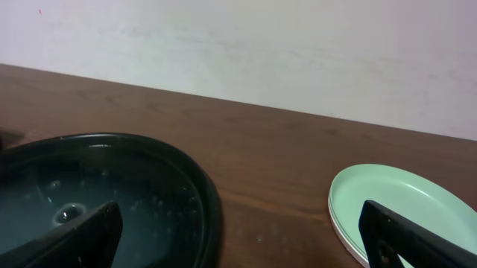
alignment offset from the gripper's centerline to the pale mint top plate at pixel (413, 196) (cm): right 25 and down 15
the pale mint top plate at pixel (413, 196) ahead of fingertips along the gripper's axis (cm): 20
